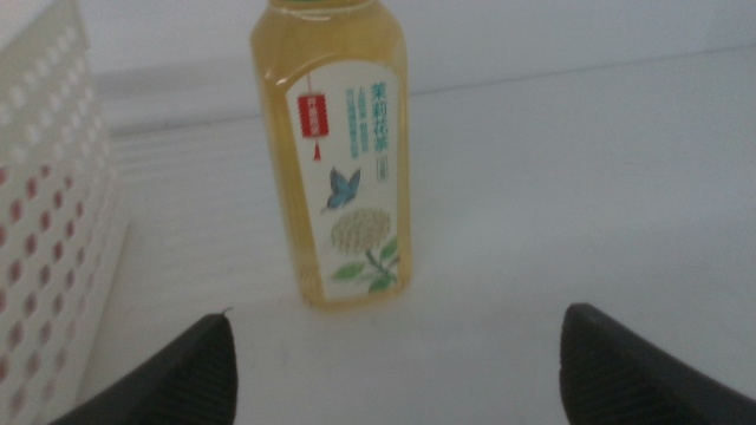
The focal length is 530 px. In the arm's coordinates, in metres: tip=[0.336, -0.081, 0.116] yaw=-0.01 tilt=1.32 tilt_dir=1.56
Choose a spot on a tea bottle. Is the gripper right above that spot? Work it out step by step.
Tea bottle: at (343, 165)
Where the gripper would land: below the picture
Gap right in the picture ≈ -0.018 m
Gap up in the picture ≈ 0.107 m
Picture right, in the arm's axes = (cos(yaw), sin(yaw)) = (cos(-0.01), sin(-0.01)) = (1.000, -0.010)
Picture up, in the arm's axes = (-sin(yaw), cos(yaw)) = (0.010, 1.000)
Move = gap right × picture right + gap up × picture up = -0.018 × (1.000, -0.010) + 0.107 × (0.010, 1.000) = (-0.017, 0.107) m
Goal = tip + move = (0.336, -0.081) + (-0.017, 0.107) = (0.319, 0.026) m
Length of the move = √((-0.017)² + 0.107²) = 0.108 m
Lined up (within 0.02 m)? 0.108 ≥ 0.02, so no
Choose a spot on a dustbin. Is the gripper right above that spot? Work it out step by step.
Dustbin: at (47, 177)
Where the gripper would land: below the picture
Gap right in the picture ≈ -0.152 m
Gap up in the picture ≈ 0.128 m
Picture right, in the arm's axes = (cos(yaw), sin(yaw)) = (cos(-0.01), sin(-0.01)) = (1.000, -0.010)
Picture up, in the arm's axes = (-sin(yaw), cos(yaw)) = (0.010, 1.000)
Move = gap right × picture right + gap up × picture up = -0.152 × (1.000, -0.010) + 0.128 × (0.010, 1.000) = (-0.151, 0.130) m
Goal = tip + move = (0.336, -0.081) + (-0.151, 0.130) = (0.185, 0.049) m
Length of the move = √((-0.151)² + 0.130²) = 0.199 m
Lined up (within 0.02 m)? 0.199 ≥ 0.02, so no
